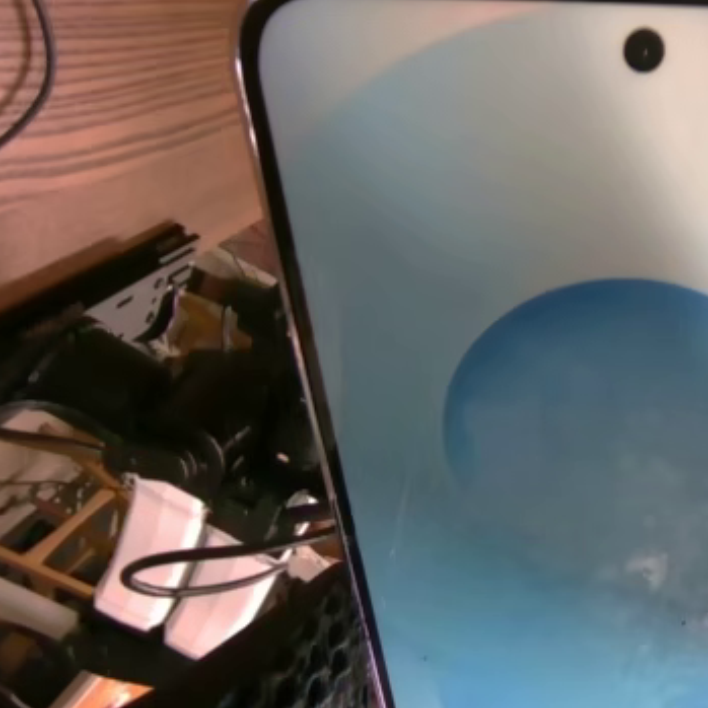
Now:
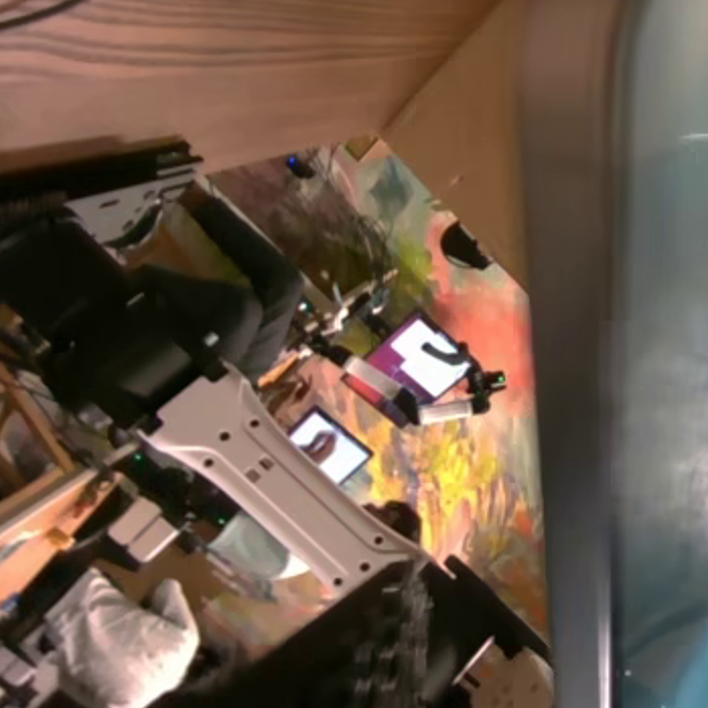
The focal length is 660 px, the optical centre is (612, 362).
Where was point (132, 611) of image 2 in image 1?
hidden
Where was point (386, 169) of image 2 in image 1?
hidden
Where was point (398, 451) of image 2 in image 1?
hidden
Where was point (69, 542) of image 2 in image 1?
hidden
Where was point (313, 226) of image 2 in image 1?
hidden
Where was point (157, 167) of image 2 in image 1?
[158, 255]
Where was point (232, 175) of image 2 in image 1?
[246, 242]
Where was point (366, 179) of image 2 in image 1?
hidden
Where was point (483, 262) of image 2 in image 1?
hidden
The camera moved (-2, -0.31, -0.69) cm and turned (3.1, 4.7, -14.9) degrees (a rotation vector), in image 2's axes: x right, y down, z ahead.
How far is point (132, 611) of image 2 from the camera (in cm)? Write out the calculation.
In image 1: hidden, so can't triangulate
Depth ≈ 164.5 cm
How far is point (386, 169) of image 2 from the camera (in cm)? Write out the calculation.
In image 1: hidden, so can't triangulate
Depth ≈ 236.6 cm
